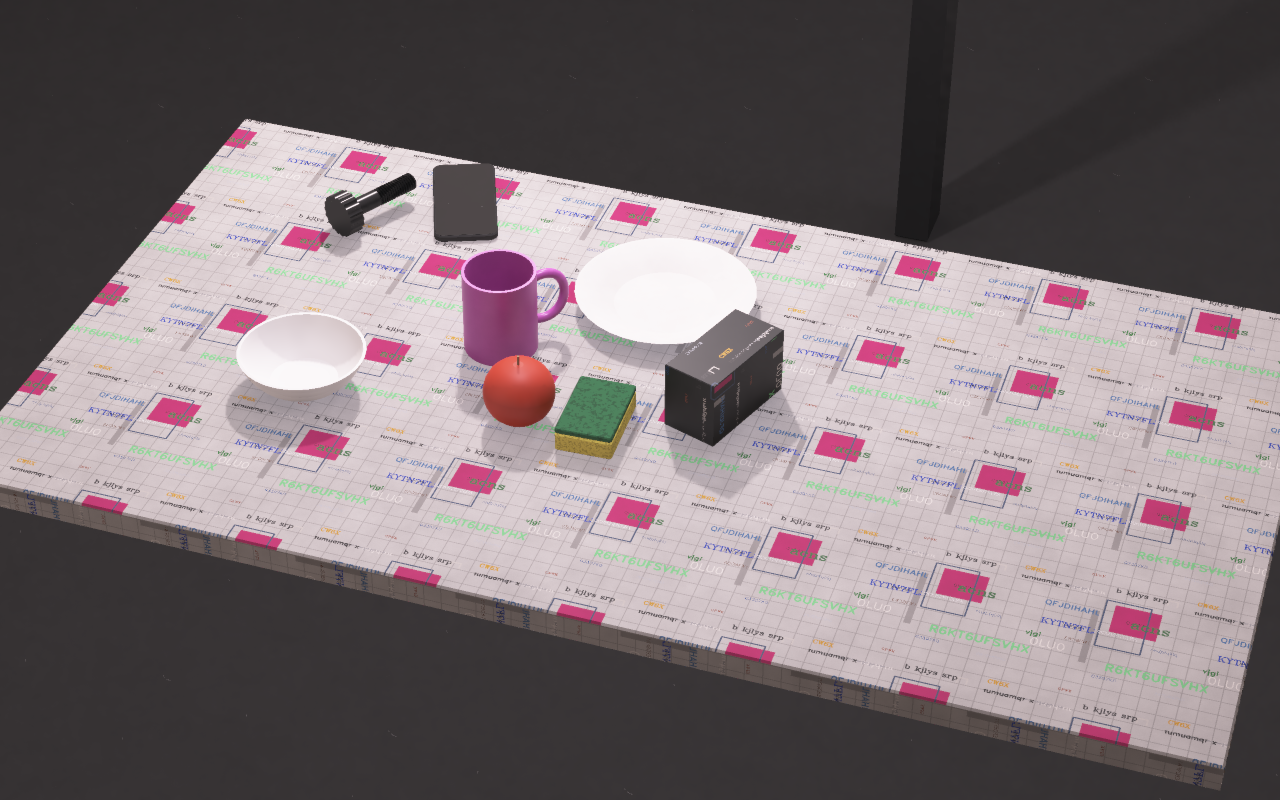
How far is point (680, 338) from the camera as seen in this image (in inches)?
109.52

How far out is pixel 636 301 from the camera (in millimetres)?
2851

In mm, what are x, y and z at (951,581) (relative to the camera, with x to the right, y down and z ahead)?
(288, 168, 2513)

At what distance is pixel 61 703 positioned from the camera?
144.48 inches

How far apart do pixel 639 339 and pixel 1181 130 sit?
7.556ft

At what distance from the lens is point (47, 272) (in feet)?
14.635

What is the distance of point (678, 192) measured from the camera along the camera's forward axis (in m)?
4.658

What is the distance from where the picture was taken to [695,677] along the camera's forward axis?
3.716m

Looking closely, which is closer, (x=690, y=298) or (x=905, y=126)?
(x=690, y=298)

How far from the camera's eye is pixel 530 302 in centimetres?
273.9

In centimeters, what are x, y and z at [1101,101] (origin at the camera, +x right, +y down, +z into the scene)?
(83.1, -53.8, 489.9)

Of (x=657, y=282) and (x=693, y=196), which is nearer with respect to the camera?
(x=657, y=282)

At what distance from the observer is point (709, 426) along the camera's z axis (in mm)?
2653

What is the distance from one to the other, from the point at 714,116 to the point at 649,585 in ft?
8.018

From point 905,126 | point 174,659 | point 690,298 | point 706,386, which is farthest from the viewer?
point 905,126

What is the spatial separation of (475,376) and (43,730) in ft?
3.852

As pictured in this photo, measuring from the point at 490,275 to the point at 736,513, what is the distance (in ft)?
1.288
